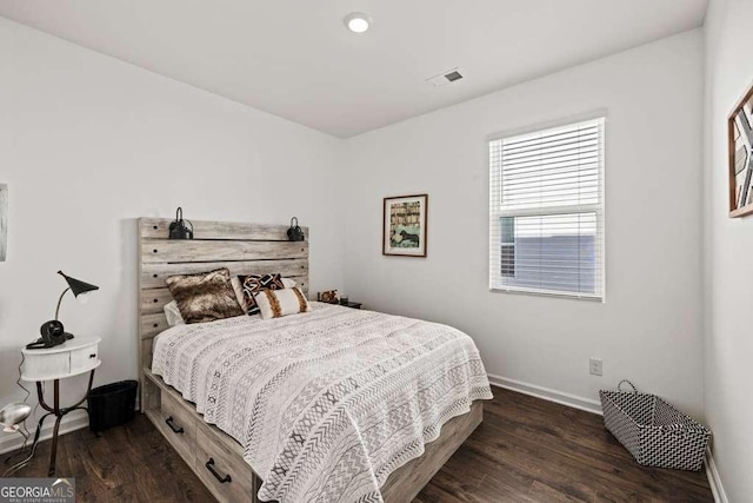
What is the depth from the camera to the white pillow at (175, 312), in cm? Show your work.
Edge pixels: (167, 302), (177, 325)
Real size parallel to the image plane ≈ 19.6 cm
Apparent size = sqrt((177 - 167)^2 + (325 - 302)^2) = 25 px
Focal length ≈ 340 px
Depth = focal length * real size / apparent size = 340 * 19.6 / 25 = 266.6 cm
